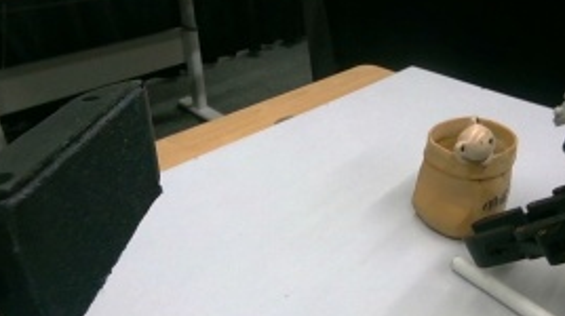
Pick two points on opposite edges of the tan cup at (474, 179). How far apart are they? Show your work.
Physical size ~ 7.1 cm
Edges: (422, 166), (508, 188)
Size in pixels = sqrt((508 - 422)**2 + (188 - 166)**2) = 89 px
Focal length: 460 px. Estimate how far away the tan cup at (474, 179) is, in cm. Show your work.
Distance = focal length * physical size / size in pixels = 460 * 7.1 / 89 = 36.7 cm
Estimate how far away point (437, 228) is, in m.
0.38
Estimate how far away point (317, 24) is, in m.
1.70
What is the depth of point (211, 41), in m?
2.55
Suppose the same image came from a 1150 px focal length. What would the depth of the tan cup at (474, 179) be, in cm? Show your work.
Distance = focal length * physical size / size in pixels = 1150 * 7.1 / 89 = 91.7 cm
